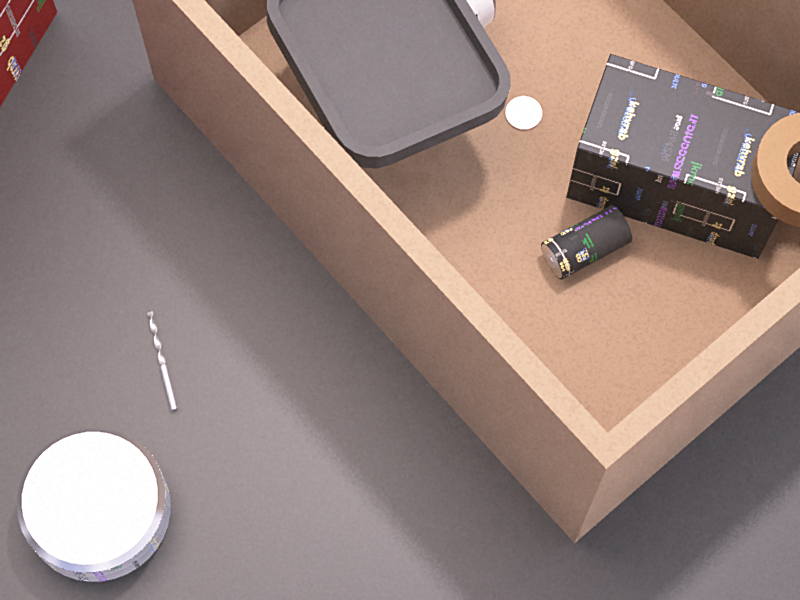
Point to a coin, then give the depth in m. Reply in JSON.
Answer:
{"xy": [523, 113], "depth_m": 1.147}

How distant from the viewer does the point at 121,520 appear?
3.362 ft

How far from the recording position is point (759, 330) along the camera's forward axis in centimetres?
92.2

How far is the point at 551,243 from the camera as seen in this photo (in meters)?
1.09

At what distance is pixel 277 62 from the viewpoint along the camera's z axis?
1.16 metres

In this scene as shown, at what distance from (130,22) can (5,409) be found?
0.27 meters

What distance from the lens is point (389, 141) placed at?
1048 mm

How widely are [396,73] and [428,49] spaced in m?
0.03

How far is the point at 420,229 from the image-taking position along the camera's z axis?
1.12m

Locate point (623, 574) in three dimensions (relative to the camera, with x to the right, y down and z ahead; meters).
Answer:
(0.130, 0.160, 1.050)

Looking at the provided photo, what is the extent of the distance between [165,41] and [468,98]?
0.18 m

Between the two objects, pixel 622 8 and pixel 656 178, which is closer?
pixel 656 178

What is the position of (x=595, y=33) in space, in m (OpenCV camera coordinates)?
(0.127, -0.173, 1.169)

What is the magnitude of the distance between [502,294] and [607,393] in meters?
0.09

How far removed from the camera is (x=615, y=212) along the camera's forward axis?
1.10 metres

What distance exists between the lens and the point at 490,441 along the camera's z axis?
1.06 meters

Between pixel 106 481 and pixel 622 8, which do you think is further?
pixel 622 8

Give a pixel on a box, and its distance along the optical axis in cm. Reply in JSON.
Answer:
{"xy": [676, 155], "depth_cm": 105.8}

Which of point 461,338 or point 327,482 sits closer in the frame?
point 461,338
